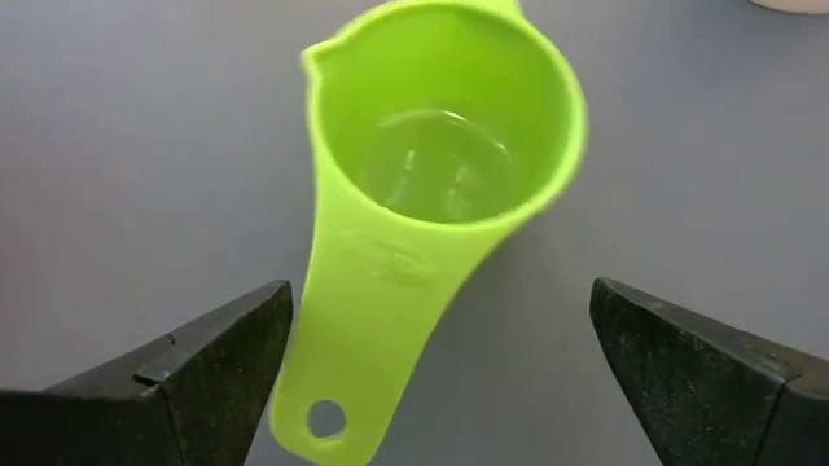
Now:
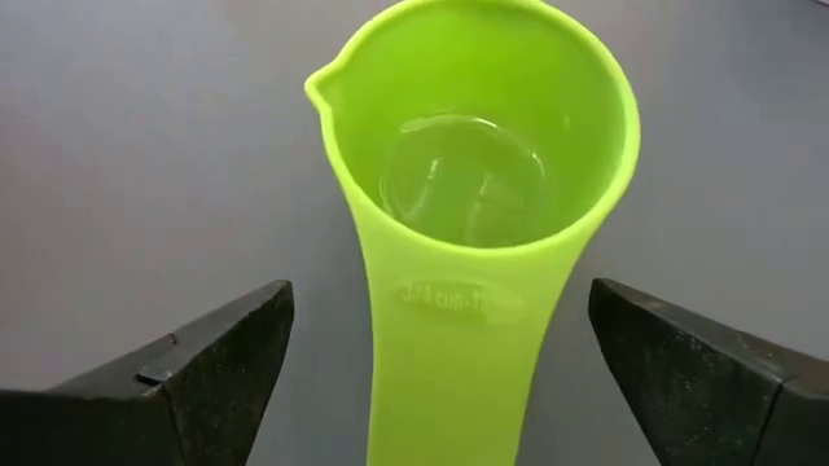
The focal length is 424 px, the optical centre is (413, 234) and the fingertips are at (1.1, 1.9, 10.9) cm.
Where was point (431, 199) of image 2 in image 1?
[409, 189]
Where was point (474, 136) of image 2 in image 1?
[447, 129]
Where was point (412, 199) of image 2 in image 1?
[389, 185]
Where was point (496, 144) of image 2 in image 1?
[466, 136]
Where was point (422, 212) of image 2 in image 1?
[401, 200]
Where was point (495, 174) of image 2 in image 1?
[467, 163]
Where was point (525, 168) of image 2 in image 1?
[492, 157]
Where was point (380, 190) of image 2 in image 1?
[360, 179]
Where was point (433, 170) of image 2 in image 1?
[409, 160]
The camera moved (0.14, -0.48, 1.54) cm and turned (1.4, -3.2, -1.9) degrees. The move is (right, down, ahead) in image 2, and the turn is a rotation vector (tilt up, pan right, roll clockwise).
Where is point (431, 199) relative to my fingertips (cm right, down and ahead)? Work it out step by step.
In image 1: (409, 189)
Lens distortion: small
With the camera's turn undone = (409, 189) rotated by (-1.4, 3.2, 1.9) degrees = (434, 200)
Shift in x = 434 - 431 = 3 px, too small to triangulate
Estimated depth ~ 14.8 cm
Right of the camera = (x - centre x) * depth / focal length = (431 - 413) * 14.8 / 424 = 0.6 cm
Down from the camera = (y - centre y) * depth / focal length = (199 - 234) * 14.8 / 424 = -1.2 cm
Offset = (right, down, depth) - fingertips = (0.6, -1.2, 14.8) - (1.1, 1.9, 10.9) = (-0.5, -3.1, 3.9) cm
If I closed now, would that point be between the fingertips? no
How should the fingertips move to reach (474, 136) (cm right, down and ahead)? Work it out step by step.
In image 1: (447, 129)
Lens distortion: small
With the camera's turn undone = (447, 129) rotated by (-1.4, 3.2, 1.9) degrees = (474, 141)
Shift in y = 141 - 136 = 5 px, too small to triangulate
Estimated depth ~ 15.0 cm
Right of the camera = (x - centre x) * depth / focal length = (474 - 413) * 15.0 / 424 = 2.2 cm
Down from the camera = (y - centre y) * depth / focal length = (136 - 234) * 15.0 / 424 = -3.5 cm
Offset = (right, down, depth) - fingertips = (2.2, -3.5, 15.0) - (1.1, 1.9, 10.9) = (1.1, -5.4, 4.1) cm
If I closed now, would that point be between the fingertips? no
